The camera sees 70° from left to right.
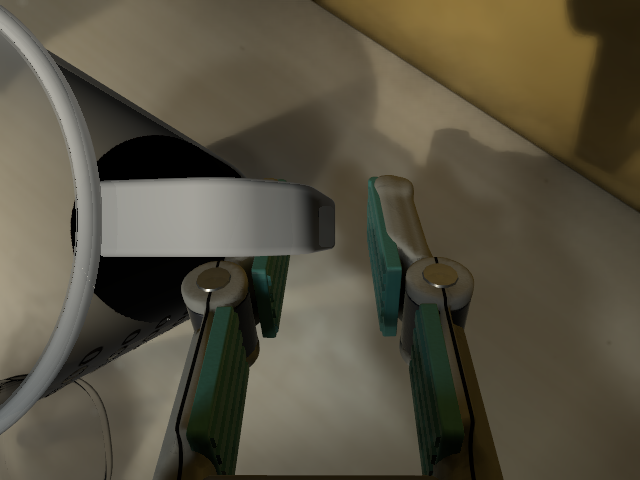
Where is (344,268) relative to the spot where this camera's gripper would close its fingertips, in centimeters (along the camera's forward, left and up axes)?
(7.3, -0.9, -1.4)

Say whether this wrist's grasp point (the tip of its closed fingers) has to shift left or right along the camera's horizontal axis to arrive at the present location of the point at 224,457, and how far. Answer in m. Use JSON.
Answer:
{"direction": "left", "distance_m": 0.020}

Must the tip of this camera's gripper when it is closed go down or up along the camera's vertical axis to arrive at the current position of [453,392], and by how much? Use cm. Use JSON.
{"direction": "down", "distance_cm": 2.7}

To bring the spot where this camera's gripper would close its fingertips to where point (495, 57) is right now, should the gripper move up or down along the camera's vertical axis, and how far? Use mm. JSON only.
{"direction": "up", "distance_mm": 58}

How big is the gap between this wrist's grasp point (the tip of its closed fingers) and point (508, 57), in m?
0.079

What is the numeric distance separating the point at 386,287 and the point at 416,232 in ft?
0.058

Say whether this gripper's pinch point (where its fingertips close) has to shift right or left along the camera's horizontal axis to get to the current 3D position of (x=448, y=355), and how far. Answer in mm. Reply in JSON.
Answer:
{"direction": "right", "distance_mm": 22}

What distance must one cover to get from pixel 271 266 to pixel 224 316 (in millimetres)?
20

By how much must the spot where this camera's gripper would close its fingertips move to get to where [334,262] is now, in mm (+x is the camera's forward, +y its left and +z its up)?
(74, -4, -11)

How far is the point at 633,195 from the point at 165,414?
230 millimetres

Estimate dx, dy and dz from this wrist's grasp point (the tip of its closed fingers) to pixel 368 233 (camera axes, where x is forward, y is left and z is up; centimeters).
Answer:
(1.2, -1.3, 0.1)

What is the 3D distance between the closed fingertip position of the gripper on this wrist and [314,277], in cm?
7.8

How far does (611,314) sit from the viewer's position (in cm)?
18.7

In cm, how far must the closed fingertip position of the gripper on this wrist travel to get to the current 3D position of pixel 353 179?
7.8

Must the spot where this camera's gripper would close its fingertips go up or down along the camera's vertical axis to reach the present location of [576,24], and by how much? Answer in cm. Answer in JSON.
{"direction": "up", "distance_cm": 4.9}

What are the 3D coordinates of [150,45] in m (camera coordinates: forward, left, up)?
(0.229, 0.085, 0.098)

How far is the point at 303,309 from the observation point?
213 mm

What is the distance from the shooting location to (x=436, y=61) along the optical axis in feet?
0.599

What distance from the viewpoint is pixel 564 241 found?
0.190m

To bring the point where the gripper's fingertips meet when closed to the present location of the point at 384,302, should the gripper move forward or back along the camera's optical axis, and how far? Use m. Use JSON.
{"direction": "back", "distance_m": 0.024}
